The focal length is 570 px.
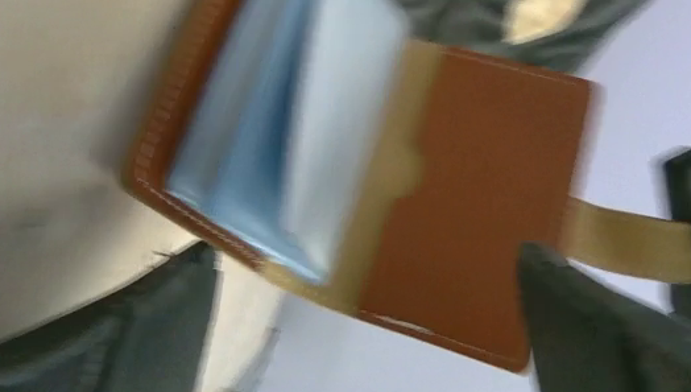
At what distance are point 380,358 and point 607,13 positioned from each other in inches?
21.17

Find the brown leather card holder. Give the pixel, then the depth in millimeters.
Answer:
(468,203), 184 millimeters

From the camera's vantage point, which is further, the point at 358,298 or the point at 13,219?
the point at 358,298

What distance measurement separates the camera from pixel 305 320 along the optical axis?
2.571 ft

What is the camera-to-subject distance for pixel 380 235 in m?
0.185

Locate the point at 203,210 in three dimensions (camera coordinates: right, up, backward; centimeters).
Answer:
(-3.4, -0.3, -13.7)

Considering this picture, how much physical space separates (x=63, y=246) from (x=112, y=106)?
3.2cm

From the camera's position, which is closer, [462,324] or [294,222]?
[294,222]

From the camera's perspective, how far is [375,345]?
30.53 inches

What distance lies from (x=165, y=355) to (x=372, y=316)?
8.4 centimetres

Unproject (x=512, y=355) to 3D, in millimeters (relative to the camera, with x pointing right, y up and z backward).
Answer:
(49, -47, -167)

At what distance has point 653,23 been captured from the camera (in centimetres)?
75.2

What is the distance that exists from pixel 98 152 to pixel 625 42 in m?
0.793

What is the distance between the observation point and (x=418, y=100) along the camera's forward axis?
0.648 feet

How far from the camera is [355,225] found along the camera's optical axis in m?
0.186

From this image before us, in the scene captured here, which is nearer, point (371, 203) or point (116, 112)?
point (116, 112)

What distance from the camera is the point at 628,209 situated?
2.465 ft

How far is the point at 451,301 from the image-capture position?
176mm
